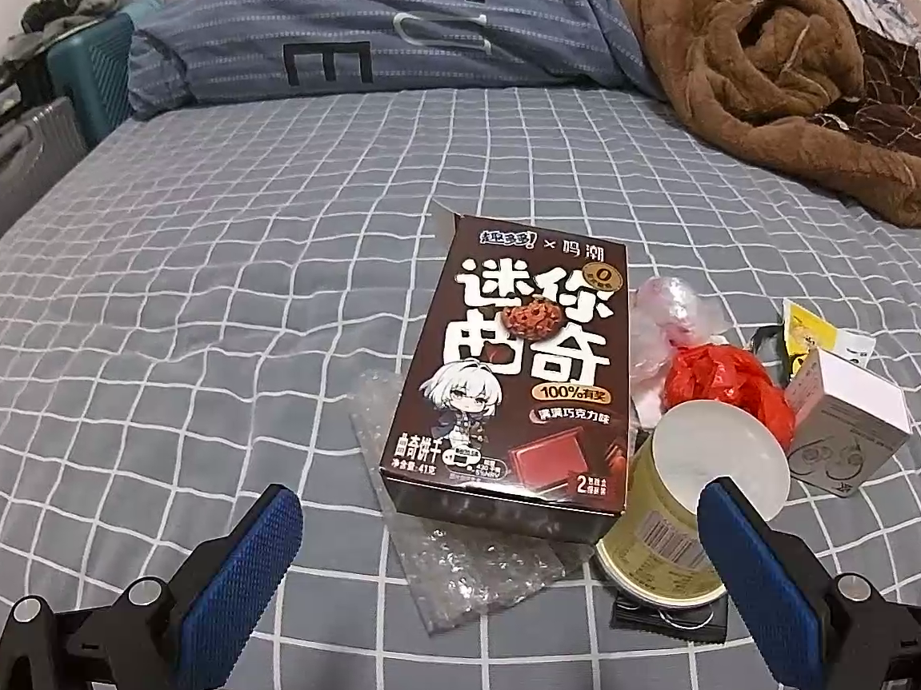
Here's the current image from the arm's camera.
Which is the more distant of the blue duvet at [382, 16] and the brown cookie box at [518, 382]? blue duvet
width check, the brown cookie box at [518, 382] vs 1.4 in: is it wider yes
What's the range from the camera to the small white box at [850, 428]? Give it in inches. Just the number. 8.7
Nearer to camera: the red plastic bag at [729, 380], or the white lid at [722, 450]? white lid
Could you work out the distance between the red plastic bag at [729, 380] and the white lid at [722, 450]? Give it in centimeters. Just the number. 6.0
